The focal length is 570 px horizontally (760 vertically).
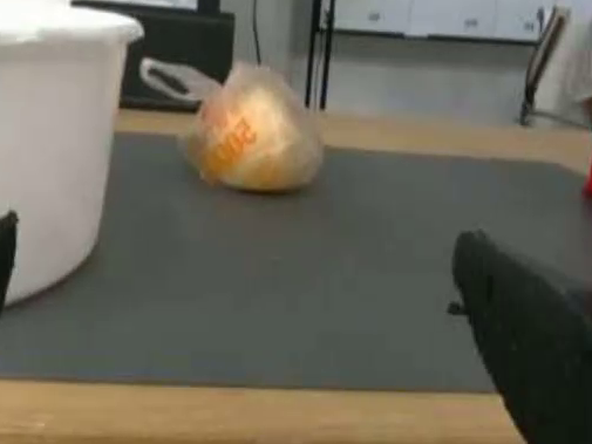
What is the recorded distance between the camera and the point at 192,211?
0.37 meters

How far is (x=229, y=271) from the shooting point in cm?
30.2

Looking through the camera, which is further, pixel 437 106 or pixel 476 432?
pixel 437 106

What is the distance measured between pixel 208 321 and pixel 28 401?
0.09m

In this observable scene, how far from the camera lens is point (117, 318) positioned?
0.24 meters

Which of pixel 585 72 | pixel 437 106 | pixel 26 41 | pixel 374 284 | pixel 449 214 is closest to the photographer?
pixel 26 41

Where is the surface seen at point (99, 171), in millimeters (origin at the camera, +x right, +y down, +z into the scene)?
(-91, -18, 254)

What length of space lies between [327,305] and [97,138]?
12.6cm

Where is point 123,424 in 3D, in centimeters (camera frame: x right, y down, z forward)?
(-5.7, 5.1, 18.3)

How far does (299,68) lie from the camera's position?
2923 millimetres

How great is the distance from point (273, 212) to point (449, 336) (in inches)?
5.99

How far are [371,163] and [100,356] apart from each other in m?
0.39

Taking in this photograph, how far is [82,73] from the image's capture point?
21.7 centimetres

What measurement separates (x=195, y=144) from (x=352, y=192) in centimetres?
12.9

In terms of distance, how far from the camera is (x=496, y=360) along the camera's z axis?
4.87 inches

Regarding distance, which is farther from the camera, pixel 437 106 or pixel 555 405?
pixel 437 106

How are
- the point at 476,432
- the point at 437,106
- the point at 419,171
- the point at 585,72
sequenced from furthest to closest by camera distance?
1. the point at 437,106
2. the point at 585,72
3. the point at 419,171
4. the point at 476,432

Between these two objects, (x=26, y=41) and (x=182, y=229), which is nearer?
(x=26, y=41)

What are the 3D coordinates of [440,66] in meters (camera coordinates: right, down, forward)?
(0.736, -0.611, 3.203)

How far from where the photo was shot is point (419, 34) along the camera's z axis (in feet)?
9.87

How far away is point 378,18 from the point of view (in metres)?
2.95

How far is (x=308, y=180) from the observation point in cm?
44.9

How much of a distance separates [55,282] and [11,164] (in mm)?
69
